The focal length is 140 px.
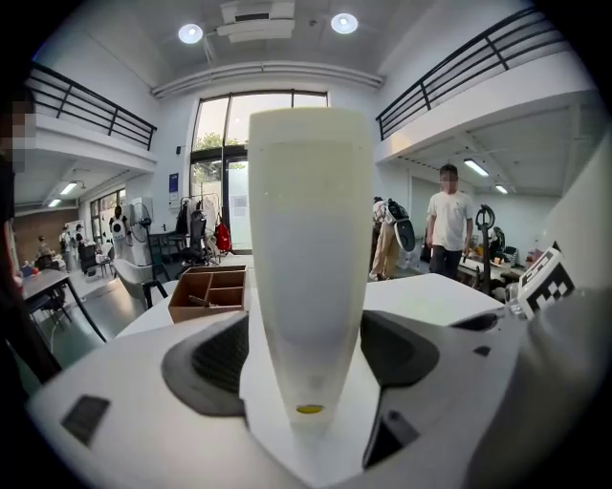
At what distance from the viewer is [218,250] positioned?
2843 millimetres

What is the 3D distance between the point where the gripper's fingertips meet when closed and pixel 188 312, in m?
0.342

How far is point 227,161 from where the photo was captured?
2.912 m

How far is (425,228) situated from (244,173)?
17.450 ft

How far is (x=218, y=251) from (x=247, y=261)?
26.75 inches

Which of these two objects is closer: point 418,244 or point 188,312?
point 188,312

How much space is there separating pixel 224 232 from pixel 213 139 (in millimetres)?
2395

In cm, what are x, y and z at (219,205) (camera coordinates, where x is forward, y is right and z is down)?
(305.8, -206.3, -85.4)

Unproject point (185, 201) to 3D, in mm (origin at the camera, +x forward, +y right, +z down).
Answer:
(2539, -2627, -869)

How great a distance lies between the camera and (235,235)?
10.818ft

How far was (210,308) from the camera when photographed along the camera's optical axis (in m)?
0.276

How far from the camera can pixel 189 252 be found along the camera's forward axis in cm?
198.8

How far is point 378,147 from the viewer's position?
113.01 inches

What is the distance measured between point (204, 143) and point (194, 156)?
1.304 ft

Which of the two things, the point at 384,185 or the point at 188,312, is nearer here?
the point at 188,312

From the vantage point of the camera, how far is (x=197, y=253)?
80.05 inches

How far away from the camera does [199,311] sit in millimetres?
269

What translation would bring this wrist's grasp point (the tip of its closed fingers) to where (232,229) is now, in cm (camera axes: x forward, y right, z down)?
(314.8, -179.3, -34.5)

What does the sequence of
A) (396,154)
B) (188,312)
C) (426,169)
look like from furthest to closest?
(426,169), (396,154), (188,312)

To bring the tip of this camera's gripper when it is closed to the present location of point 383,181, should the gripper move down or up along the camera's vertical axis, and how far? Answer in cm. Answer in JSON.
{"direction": "up", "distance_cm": 156.6}

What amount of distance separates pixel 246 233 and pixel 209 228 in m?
0.877

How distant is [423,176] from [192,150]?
20.810 feet

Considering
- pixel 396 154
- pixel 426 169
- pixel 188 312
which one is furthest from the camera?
pixel 426 169

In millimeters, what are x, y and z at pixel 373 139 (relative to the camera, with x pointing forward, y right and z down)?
(2951, 1662, -2541)

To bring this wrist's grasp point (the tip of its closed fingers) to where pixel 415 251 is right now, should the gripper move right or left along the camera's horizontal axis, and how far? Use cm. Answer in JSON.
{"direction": "right", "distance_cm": 265.4}

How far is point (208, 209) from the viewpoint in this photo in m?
2.605
